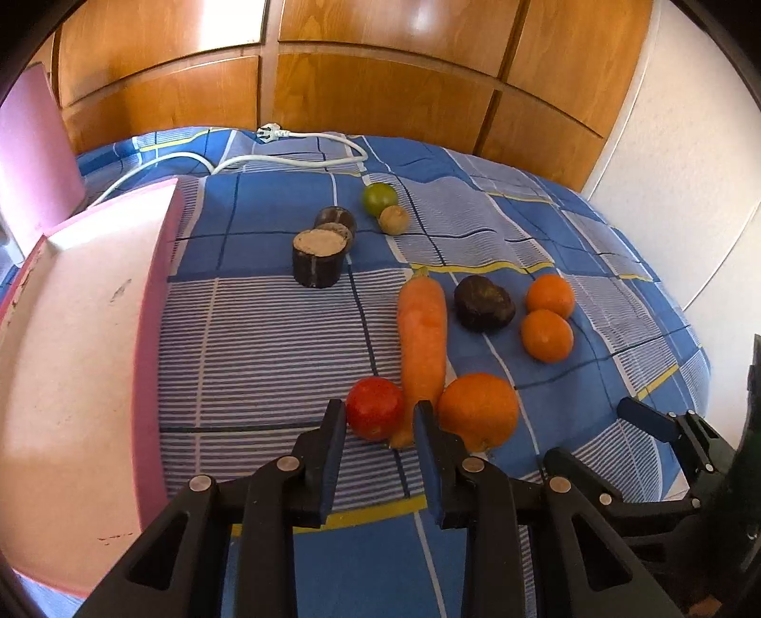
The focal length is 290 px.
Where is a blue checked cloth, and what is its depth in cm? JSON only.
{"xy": [257, 351], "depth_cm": 14.4}
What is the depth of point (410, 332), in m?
0.147
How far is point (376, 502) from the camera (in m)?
0.109
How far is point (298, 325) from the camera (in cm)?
16.0
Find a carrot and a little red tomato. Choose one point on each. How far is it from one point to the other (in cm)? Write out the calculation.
Carrot: at (421, 305), depth ≈ 15.5 cm
Little red tomato: at (374, 400), depth ≈ 11.6 cm
Gap across the image ≈ 4.8 cm
Depth gap = 15.5 - 11.6 = 3.9 cm
Total distance = √(gap across the image² + depth gap²) = √(4.8² + 3.9²) = 6.2 cm
